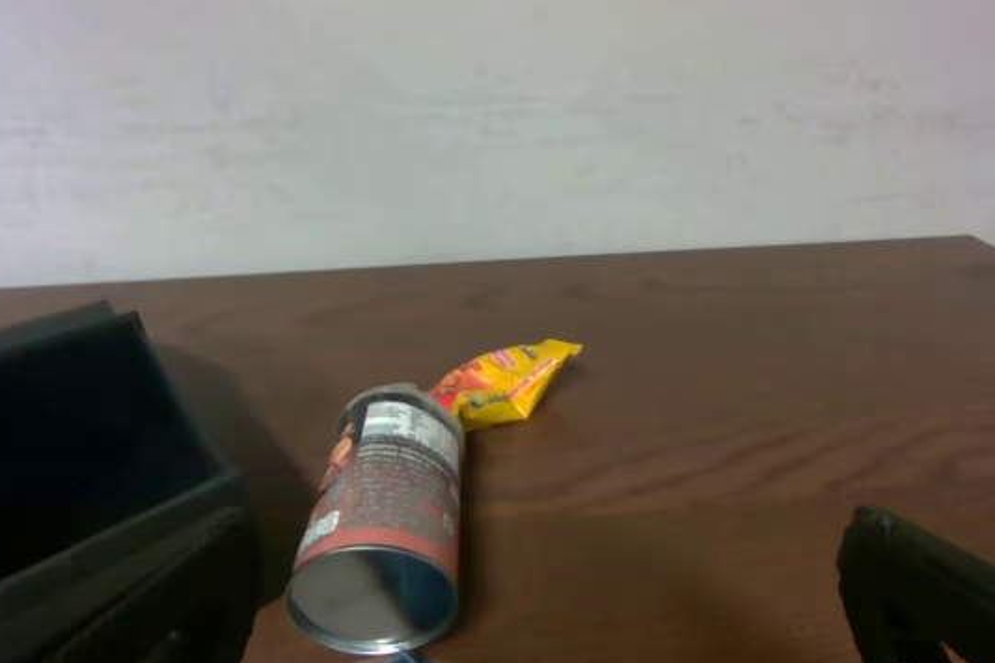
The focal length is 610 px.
Question: After going 13 centimeters forward, am I still short of the small yellow packet at pixel (x=492, y=390)?
A. Yes B. No
Answer: A.

Question: End effector frame, image vertical: up or down toward the chip can at pixel (x=371, y=589)?
A. down B. up
Answer: A.

Question: Measured only along the gripper's pointing direction, how far away from the fingertips is the chip can at pixel (x=371, y=589)?
A. 20.8 centimeters B. 9.7 centimeters
Answer: B.

